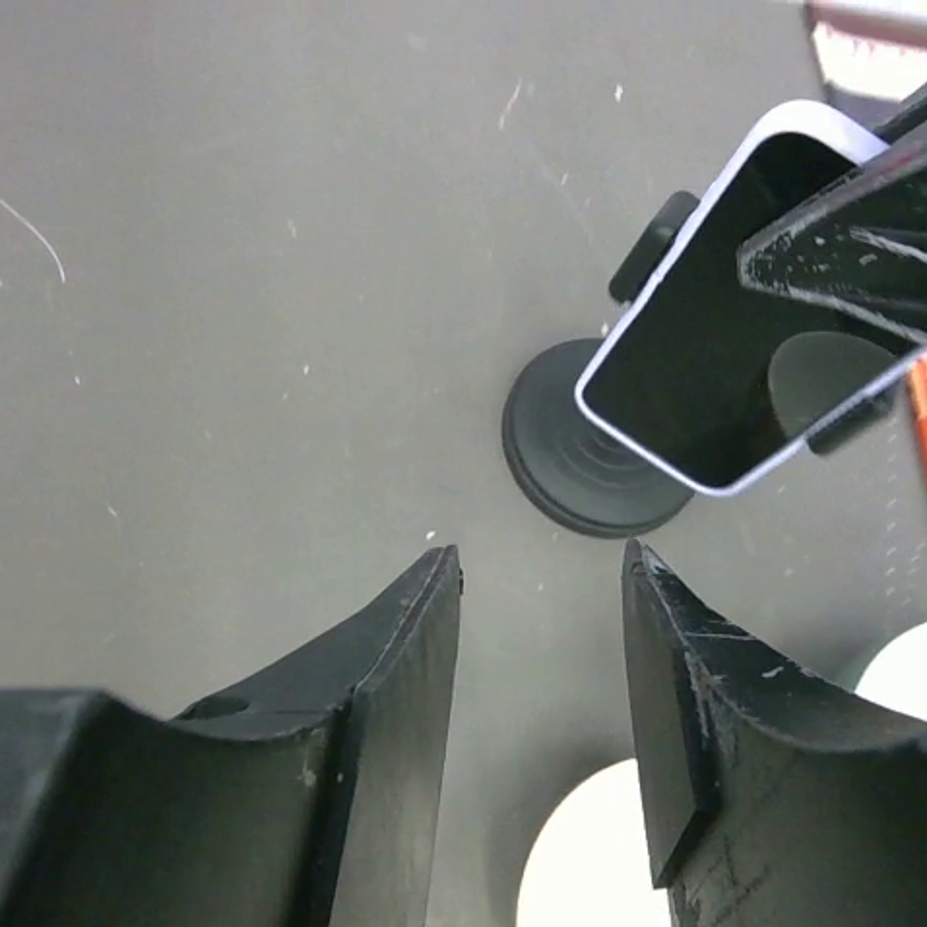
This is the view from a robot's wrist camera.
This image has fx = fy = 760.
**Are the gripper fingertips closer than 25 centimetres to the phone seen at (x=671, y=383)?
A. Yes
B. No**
A

